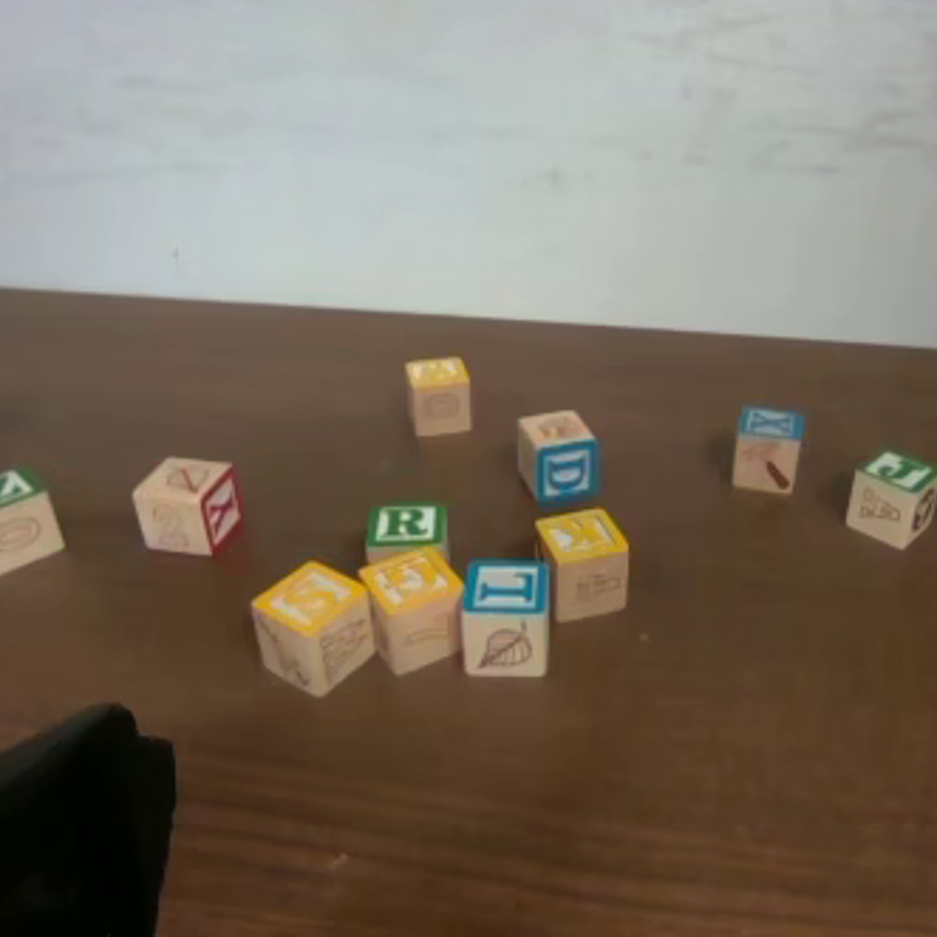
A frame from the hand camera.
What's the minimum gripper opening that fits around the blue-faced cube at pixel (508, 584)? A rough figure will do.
3 centimetres.
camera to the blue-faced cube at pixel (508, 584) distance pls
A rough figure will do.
34 centimetres.
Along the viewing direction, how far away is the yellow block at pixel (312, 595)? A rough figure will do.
33 centimetres.
